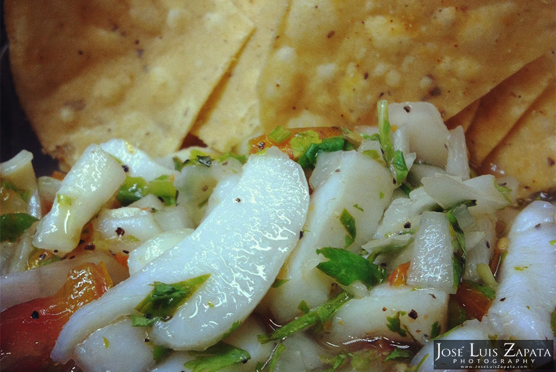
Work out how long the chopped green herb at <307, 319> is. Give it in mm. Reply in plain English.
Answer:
Maybe 17 mm.
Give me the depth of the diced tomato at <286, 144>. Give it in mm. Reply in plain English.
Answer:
The diced tomato at <286, 144> sits about 138 mm away.
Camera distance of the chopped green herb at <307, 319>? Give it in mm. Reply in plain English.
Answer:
Approximately 120 mm.
